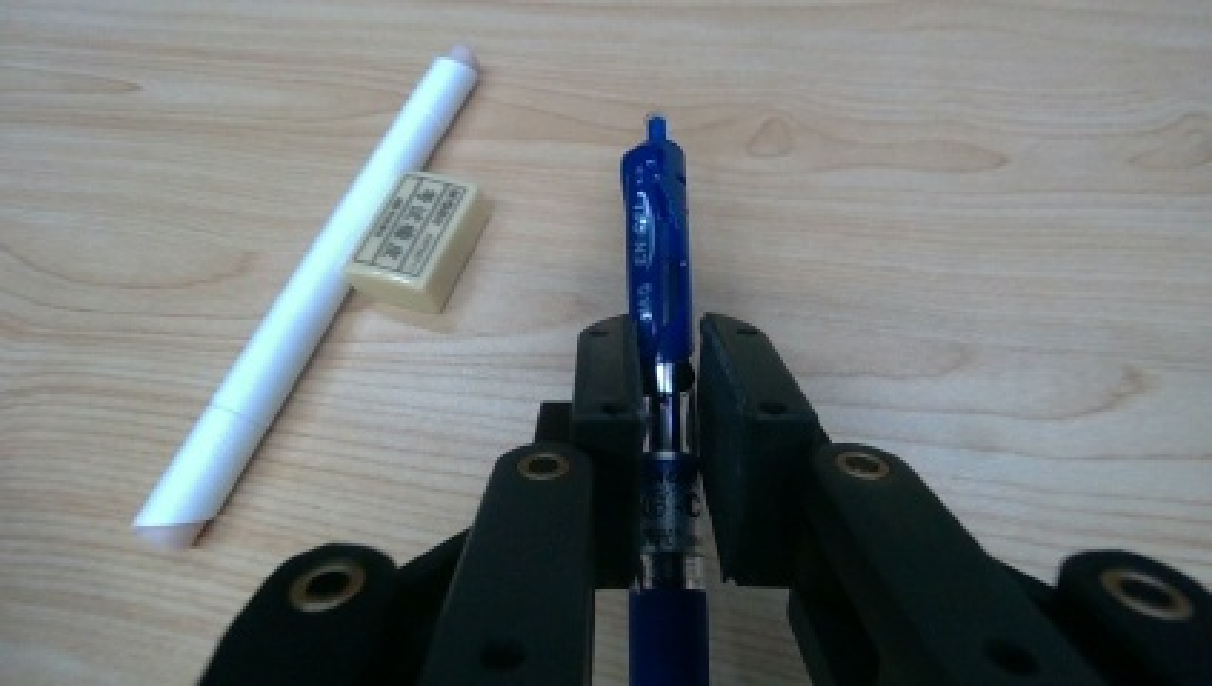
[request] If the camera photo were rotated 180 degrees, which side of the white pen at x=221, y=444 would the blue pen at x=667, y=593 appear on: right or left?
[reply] left
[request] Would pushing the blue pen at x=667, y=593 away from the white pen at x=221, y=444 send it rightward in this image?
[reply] yes
